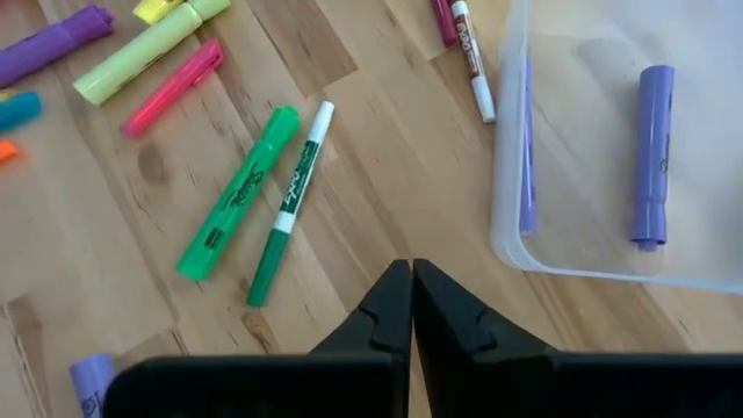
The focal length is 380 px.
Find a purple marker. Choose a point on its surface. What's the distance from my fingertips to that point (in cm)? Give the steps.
Where the fingertips would meet: at (415, 273), depth: about 10.9 cm
Purple marker: at (654, 157), depth: about 22.7 cm
Ahead = object depth - fingertip depth = 22.7 - 10.9 = 11.8 cm
Right of the fingertips: about 15.7 cm
Down from the fingertips: about -5.0 cm
Distance = sqrt(ahead^2 + right^2 + down^2) = sqrt(11.8^2 + 15.7^2 + (-5.0)^2) = 20.3 cm
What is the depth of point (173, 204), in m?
0.238
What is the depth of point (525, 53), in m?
0.246
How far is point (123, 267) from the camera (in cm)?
22.9
